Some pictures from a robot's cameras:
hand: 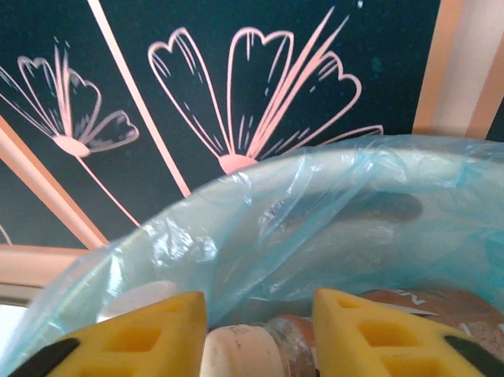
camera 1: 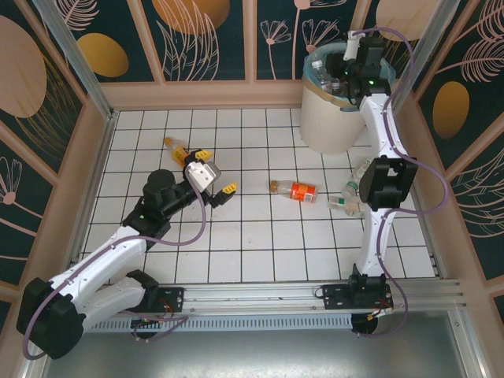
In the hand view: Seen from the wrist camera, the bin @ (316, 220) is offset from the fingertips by 1.3 inches to the right.
